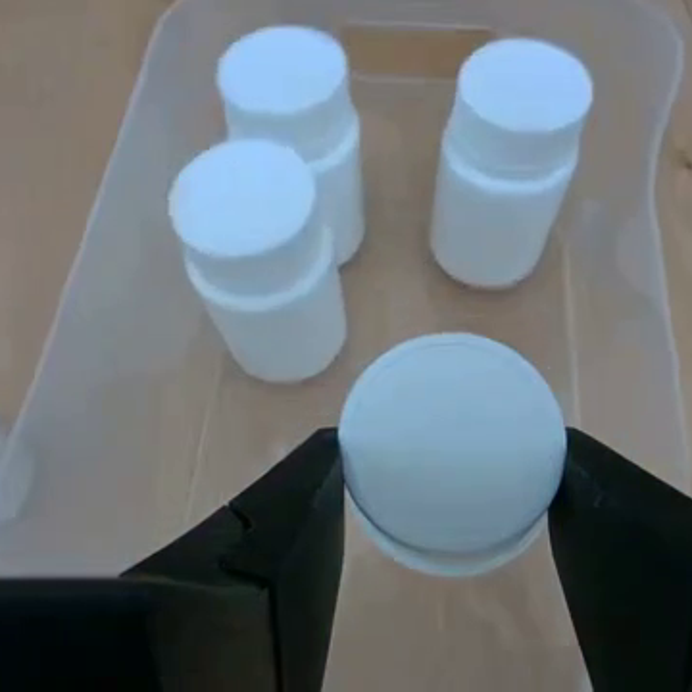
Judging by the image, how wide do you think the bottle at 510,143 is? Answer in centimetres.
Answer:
3.8 cm
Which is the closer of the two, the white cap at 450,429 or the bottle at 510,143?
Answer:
the white cap
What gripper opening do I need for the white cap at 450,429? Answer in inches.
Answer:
1.3 in
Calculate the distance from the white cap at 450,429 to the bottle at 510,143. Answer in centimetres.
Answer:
9.9 cm
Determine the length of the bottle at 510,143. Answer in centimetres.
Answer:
7.8 cm
